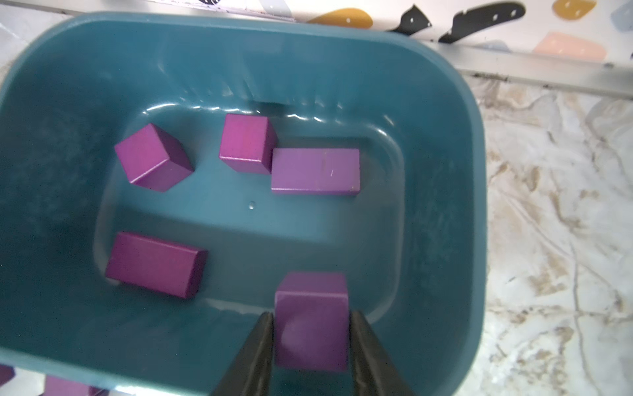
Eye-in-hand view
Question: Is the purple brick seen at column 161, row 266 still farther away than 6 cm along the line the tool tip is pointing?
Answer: no

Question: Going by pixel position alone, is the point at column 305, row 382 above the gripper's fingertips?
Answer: no

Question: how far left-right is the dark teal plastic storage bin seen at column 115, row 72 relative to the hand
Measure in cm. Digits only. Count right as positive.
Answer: -13.1

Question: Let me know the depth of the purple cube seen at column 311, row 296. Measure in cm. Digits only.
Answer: 8.6

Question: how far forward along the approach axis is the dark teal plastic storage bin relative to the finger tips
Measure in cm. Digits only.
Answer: 10.1

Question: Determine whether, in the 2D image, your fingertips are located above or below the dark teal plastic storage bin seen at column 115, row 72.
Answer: below

